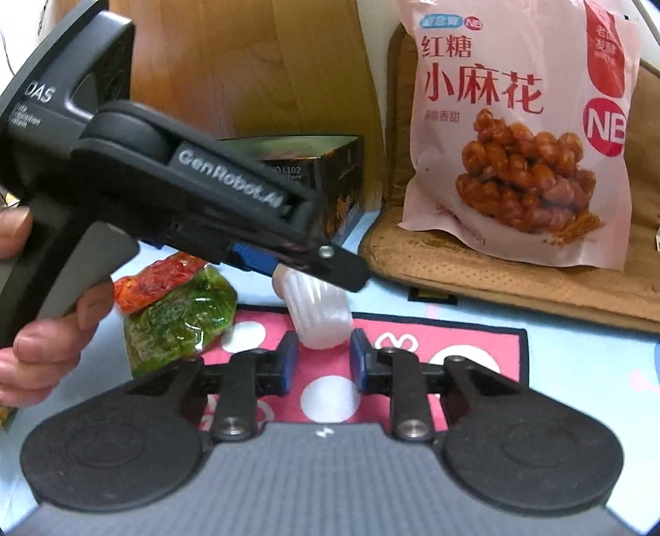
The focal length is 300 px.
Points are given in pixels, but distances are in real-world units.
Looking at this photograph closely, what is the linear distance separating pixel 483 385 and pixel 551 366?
3.99 inches

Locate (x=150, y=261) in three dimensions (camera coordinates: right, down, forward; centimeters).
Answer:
(-16.6, -0.3, 26.6)

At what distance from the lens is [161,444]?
46 mm

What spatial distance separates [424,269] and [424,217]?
7.2 cm

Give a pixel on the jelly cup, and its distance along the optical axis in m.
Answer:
(318, 313), 0.138 m

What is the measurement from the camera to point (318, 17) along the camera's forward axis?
0.746 ft

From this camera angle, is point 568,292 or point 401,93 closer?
point 568,292

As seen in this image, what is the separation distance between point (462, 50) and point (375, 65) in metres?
0.11

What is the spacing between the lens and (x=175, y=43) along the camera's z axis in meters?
0.29

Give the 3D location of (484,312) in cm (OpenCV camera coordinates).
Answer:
(10.1, 3.0, 17.2)

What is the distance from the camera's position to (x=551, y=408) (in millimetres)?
51

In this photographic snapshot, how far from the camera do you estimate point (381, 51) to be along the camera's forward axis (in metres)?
0.25

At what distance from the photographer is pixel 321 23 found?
0.23m

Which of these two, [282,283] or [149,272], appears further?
[149,272]

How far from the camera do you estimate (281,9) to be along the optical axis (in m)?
0.23

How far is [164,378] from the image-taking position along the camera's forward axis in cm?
7.5

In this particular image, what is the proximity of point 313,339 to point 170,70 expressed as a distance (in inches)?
15.51

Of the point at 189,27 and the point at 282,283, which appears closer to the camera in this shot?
the point at 282,283
